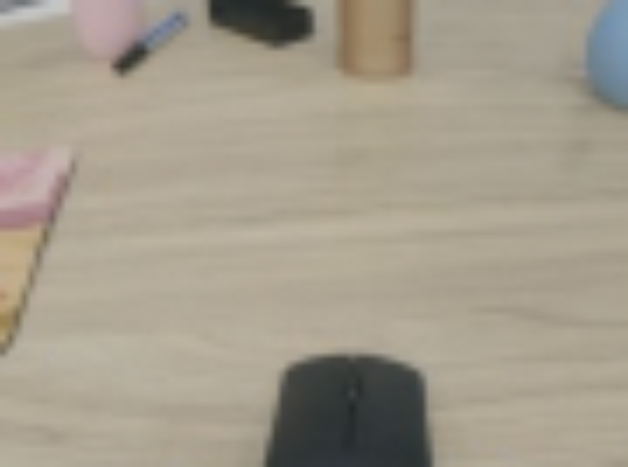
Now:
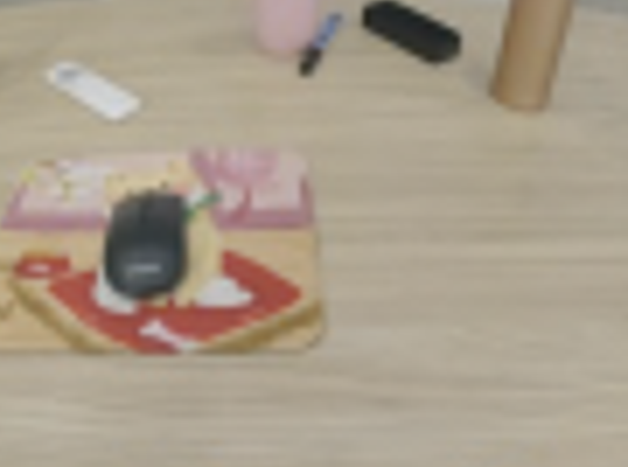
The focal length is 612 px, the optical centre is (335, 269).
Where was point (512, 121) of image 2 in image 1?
[361, 90]
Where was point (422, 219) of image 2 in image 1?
[191, 203]
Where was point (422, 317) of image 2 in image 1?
[142, 320]
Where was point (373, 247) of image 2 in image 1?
[113, 239]
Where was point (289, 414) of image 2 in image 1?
out of view
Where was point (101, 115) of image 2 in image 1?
out of view
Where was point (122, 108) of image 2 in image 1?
out of view
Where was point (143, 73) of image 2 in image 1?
out of view
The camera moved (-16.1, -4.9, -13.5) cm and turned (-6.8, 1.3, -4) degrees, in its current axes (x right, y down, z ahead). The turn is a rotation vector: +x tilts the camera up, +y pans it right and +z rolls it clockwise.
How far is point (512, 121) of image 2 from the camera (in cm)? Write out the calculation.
In image 1: (361, 90)
Lens distortion: too large to triangulate
Depth by eye ~ 59.9 cm
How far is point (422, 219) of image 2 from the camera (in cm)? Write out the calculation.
In image 1: (191, 203)
Lens distortion: small
Without the rotation = (191, 203) rotated by (6.8, -1.3, 4) degrees = (181, 117)
Parallax in x = 181 - 422 = -241 px
Pixels from centre = 181 - 335 = -154 px
Depth = (focal length * move right - pixels from centre * move ahead) / parallax = (612 * (-16.1) - (-154) * (-13.5)) / (-241) = (-9853.2 - 2079) / (-241) = -11932.2 / (-241) = 49.5 cm
